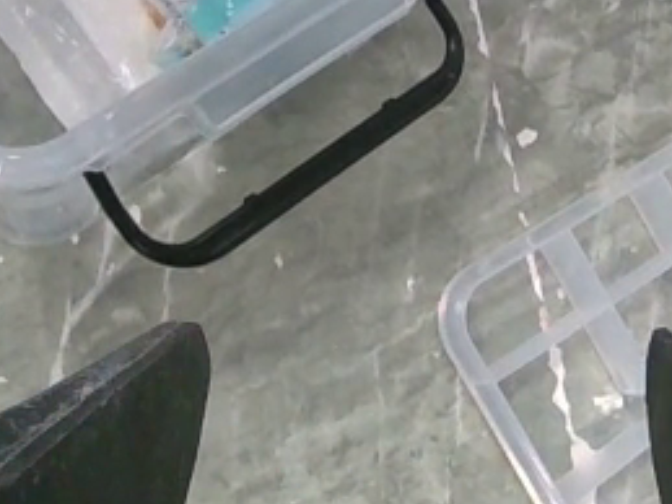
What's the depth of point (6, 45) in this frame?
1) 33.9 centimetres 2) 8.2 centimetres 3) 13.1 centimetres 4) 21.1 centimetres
1)
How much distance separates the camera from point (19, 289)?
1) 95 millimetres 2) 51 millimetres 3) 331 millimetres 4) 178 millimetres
3)
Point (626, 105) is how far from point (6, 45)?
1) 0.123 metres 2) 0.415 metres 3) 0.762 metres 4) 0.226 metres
4)
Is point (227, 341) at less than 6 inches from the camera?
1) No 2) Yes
1)
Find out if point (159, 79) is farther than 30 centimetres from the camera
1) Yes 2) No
2)
